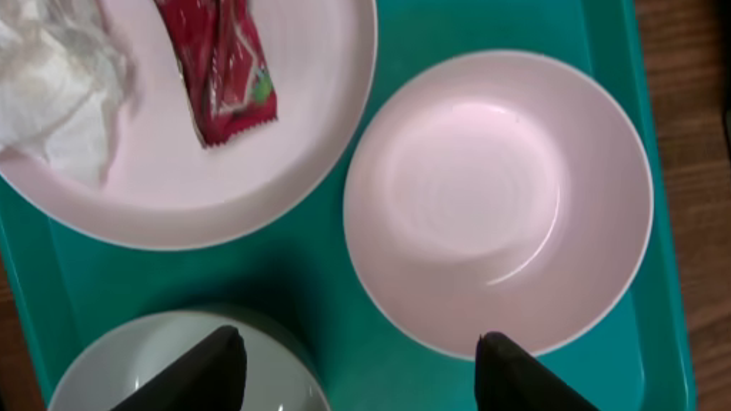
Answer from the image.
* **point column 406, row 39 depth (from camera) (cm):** 21.5
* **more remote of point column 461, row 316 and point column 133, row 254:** point column 133, row 254
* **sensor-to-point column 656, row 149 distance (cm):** 21.2
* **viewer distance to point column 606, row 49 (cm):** 21.2
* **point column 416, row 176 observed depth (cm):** 20.1
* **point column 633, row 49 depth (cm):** 20.3
